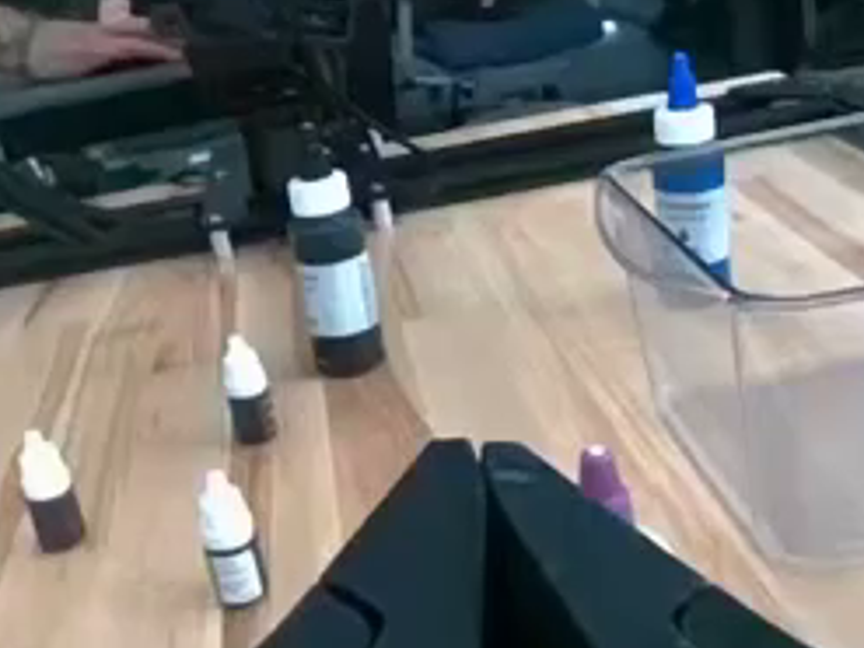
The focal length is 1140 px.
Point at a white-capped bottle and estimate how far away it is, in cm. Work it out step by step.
Location: (225, 516)
Endpoints: (212, 470), (245, 603)
Size in the image = sqrt((245 - 212)^2 + (603 - 470)^2) = 137 px
Real size ≈ 4.7 cm
Distance from the camera = focal length * real size / size in the image = 1140 * 4.7 / 137 = 39.1 cm
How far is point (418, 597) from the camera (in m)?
0.073
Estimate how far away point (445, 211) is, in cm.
72.0
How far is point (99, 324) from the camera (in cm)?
64.2
